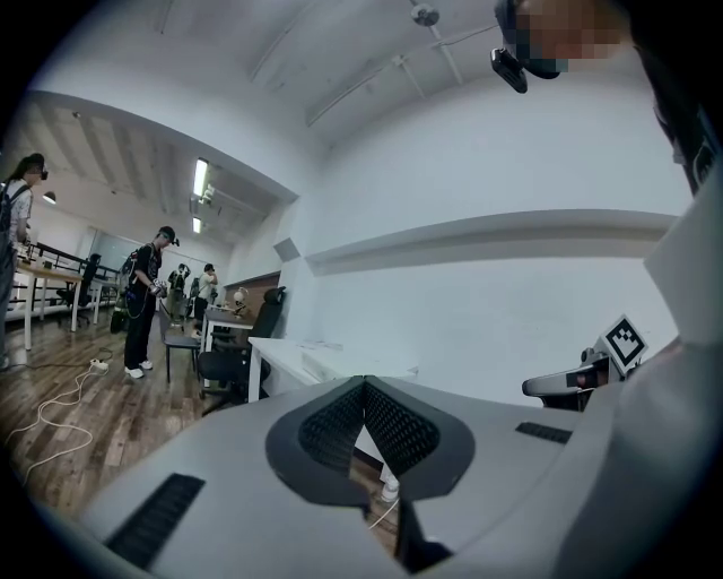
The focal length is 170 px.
**how far apart the spot at (269, 241) and the spot at (288, 219)
Report lengths in m. Digits only.**
1.18

**How far from the camera would you say the spot at (465, 251) is (m)? Digits only.**
0.82

**What's the distance from my viewpoint to the spot at (288, 219) (m)? Digits only.**
1.60

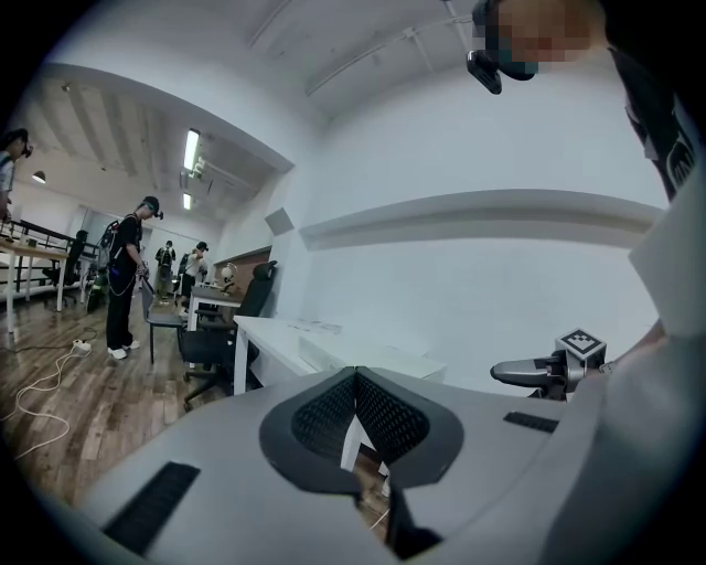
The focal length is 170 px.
**how far apart the spot at (286, 194) and the spot at (337, 211)
Report lengths in m. Digits only.**
0.58

**How far from the camera would you say the spot at (227, 358) is (m)? Digits only.**
0.93

**What's the distance from my viewpoint to the spot at (436, 352) (m)? Digits only.**
0.72

